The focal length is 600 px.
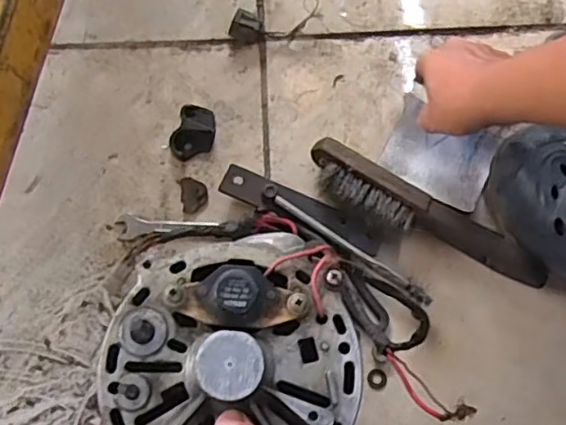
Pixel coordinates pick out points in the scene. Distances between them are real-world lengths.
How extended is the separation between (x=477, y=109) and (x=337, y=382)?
0.234 m

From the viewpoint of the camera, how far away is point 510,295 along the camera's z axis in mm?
561

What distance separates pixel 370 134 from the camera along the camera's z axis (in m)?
0.596

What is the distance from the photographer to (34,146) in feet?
1.908

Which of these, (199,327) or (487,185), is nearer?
(199,327)

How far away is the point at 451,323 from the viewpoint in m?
0.553

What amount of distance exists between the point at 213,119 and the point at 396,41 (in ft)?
0.672

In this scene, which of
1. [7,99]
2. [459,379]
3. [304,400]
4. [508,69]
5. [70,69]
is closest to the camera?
[304,400]

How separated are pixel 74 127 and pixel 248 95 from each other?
173mm

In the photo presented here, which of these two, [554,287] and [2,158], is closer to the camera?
[2,158]

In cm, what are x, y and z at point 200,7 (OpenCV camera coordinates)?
(-8.4, -21.1, 62.1)

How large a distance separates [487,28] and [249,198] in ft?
1.010

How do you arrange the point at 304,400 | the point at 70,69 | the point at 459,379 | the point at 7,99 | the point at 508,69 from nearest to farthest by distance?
the point at 304,400 < the point at 508,69 < the point at 7,99 < the point at 459,379 < the point at 70,69

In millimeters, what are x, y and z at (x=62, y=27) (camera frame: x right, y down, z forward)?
(-225, -189, 616)

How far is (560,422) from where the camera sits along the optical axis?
53.0 centimetres

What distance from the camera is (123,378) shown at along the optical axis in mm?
309

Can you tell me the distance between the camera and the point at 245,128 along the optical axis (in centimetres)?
59.9

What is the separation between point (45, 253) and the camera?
0.559 m

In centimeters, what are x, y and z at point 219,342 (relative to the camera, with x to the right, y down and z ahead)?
(-3.2, 6.5, 30.1)

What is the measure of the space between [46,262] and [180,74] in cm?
22.4

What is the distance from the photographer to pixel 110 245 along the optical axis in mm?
564

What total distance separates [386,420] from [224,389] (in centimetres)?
28.7

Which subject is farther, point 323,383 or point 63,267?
point 63,267
